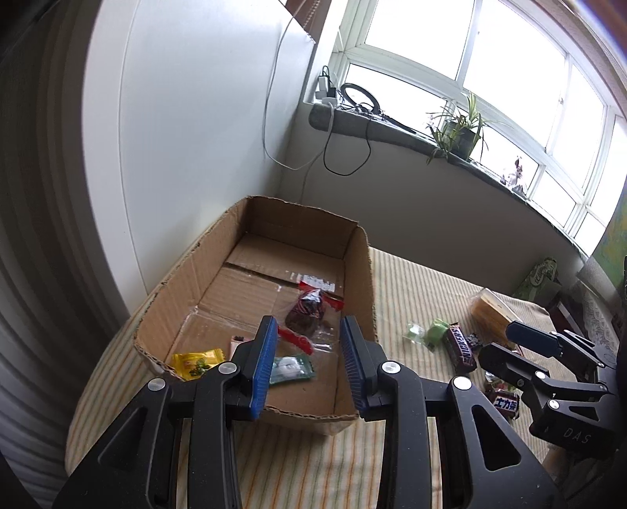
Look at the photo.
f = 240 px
How far does the point at (107, 222) lie from the point of view of this shot in inches? Number only.
5.5
How far does the point at (379, 295) lie from the point of view of this shot in inches? Number only.
12.5
How far does the point at (343, 228) lie from the point of view of this shot in inches? Number only.
13.0
How far does the point at (385, 410) lie from the point of view of this shot in inches? Number only.
2.5
How far does the point at (136, 228) lie from the point of view of this shot in inches? Number only.
7.5
How far does the point at (148, 241) lie from the point of view of this shot in inches? Number only.
8.5
What depth would a depth sensor at the camera report for the point at (304, 243) in inches? Number only.
13.7
Q: distance between the point at (148, 241) and the point at (136, 228) in inches? Number only.
1.2
